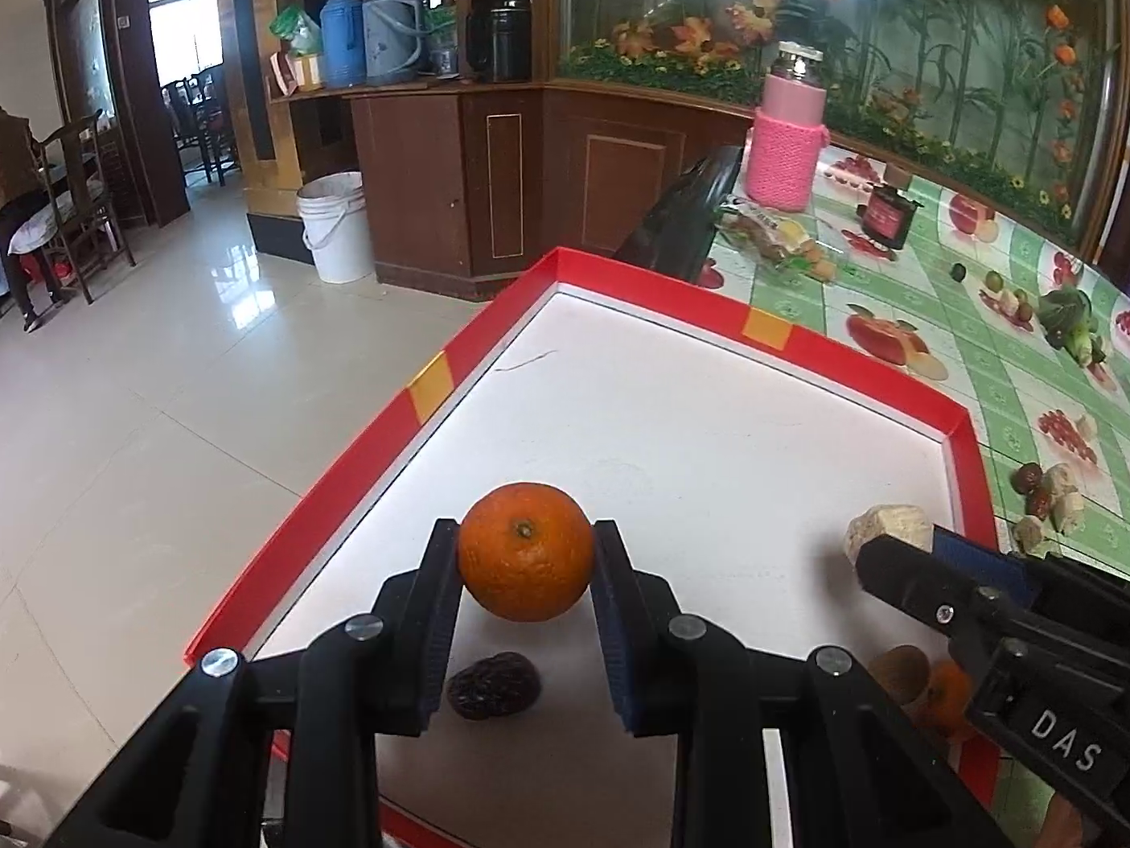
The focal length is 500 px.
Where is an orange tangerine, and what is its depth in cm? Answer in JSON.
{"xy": [525, 551], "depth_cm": 10.1}
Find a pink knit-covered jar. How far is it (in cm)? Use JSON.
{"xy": [786, 139], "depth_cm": 39.7}
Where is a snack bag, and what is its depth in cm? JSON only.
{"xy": [769, 236], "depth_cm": 32.7}
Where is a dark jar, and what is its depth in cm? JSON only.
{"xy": [889, 212], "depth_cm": 39.5}
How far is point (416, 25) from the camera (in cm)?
110.2
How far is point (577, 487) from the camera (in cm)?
18.8
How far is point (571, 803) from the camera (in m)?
0.107
